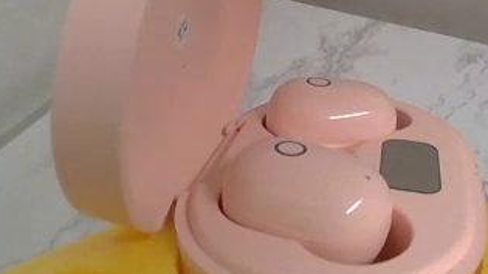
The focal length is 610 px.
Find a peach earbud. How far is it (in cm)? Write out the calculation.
Position in the image: (288, 189)
Endpoints: (230, 164), (390, 228)
Apparent size = sqrt((390 - 230)^2 + (228 - 164)^2) = 172 px
True size ≈ 2.0 cm
Depth = focal length * true size / apparent size = 610 * 2.0 / 172 = 7.1 cm
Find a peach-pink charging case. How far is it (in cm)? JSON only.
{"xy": [161, 28], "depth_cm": 7.5}
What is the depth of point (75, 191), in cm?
6.6
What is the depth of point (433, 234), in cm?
7.0
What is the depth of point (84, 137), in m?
0.061
